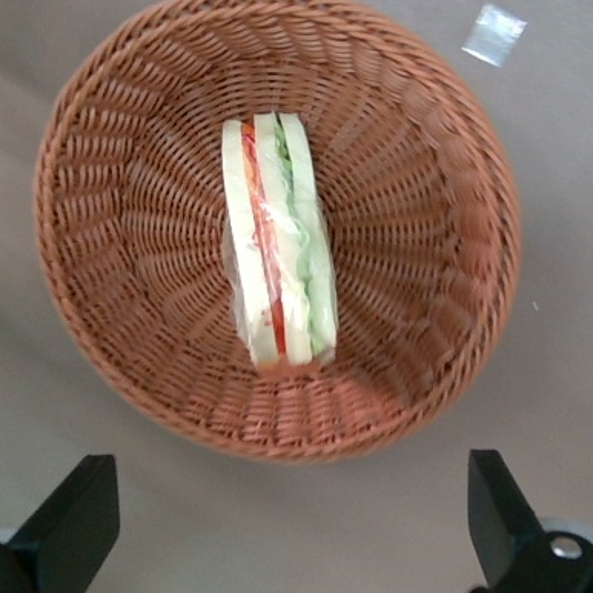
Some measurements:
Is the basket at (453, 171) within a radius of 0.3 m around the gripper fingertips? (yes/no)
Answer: Yes
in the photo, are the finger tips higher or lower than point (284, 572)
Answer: Higher
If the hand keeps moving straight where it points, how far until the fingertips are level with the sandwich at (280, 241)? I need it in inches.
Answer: Around 6.3 in
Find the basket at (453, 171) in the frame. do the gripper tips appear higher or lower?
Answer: Lower
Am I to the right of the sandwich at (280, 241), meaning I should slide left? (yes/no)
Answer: Yes
